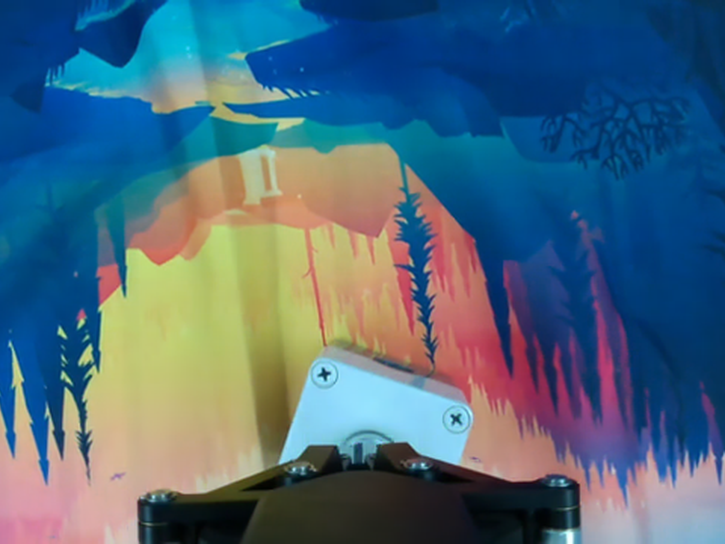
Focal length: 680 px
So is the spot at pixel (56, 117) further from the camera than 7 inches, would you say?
yes
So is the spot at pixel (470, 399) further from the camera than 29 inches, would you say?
no
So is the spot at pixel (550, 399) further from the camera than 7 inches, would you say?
yes
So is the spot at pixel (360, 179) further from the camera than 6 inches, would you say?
yes
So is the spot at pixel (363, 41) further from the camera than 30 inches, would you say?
no
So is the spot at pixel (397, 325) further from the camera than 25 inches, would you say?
no
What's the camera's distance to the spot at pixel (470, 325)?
14.6 inches.
